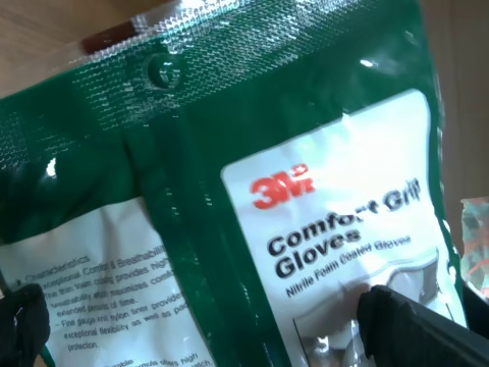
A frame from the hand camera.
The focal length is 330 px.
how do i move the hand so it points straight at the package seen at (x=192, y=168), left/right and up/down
Shift 0.3 cm to the left and 3.7 cm up.
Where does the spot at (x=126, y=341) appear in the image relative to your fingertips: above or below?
In the image, the spot at (x=126, y=341) is below the fingertips.
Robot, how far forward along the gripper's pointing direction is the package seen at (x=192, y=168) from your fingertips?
1.0 cm forward.
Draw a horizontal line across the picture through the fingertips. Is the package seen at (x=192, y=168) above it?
Yes.
